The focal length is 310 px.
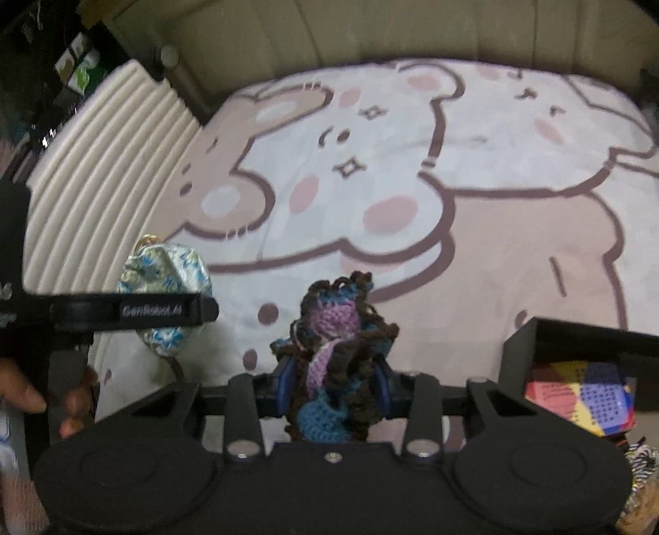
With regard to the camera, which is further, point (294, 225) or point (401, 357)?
point (294, 225)

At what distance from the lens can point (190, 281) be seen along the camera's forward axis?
0.682ft

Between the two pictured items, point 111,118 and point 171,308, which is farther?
point 111,118

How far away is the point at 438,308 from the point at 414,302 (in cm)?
1.9

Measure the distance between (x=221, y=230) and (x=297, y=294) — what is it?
0.131m

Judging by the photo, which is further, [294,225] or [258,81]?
[258,81]

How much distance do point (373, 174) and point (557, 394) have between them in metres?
0.244

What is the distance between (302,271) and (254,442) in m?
0.210

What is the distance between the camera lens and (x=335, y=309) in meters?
0.134

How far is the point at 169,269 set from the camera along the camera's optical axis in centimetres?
21.3

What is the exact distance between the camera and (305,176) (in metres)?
0.305

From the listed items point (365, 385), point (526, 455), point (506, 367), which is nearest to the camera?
point (526, 455)

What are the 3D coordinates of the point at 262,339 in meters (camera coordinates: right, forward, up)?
(-0.063, 0.250, -0.041)

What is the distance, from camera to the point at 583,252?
0.646 feet

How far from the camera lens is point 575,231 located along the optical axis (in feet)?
0.672

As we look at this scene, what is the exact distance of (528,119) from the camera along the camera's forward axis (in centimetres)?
26.0

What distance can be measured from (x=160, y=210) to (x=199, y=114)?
0.848ft

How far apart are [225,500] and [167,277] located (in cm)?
21.5

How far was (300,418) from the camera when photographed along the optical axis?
0.123 m

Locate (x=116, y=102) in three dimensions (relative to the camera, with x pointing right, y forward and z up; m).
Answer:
(-0.306, 0.281, 0.261)

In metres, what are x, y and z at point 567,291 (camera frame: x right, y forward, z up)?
(0.180, 0.191, 0.000)

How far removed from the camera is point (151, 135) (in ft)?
1.177

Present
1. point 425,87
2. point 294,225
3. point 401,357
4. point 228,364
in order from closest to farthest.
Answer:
point 401,357, point 228,364, point 294,225, point 425,87
